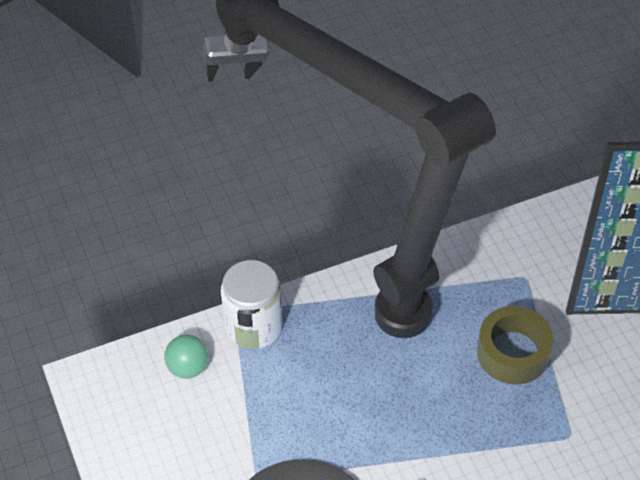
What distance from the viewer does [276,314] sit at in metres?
2.092

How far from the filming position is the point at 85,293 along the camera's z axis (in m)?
3.072

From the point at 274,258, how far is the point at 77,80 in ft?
2.415

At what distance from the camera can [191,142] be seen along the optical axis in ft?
10.922

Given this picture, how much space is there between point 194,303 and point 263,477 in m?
1.098

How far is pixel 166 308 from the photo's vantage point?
9.998ft

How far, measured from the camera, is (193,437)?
205.0cm

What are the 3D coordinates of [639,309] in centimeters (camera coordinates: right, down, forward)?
(46.5, 10.1, 203.3)

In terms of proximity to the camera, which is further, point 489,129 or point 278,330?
point 278,330

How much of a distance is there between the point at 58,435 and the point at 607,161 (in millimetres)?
1508

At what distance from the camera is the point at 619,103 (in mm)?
3397

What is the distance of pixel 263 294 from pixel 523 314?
1.305 ft

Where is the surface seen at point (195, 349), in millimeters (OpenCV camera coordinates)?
(-184, 162, 2067)

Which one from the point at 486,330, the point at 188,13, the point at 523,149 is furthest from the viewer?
the point at 188,13

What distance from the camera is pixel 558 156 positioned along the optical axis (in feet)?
10.821

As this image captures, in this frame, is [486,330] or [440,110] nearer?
[440,110]

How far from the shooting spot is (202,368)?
2.079 m
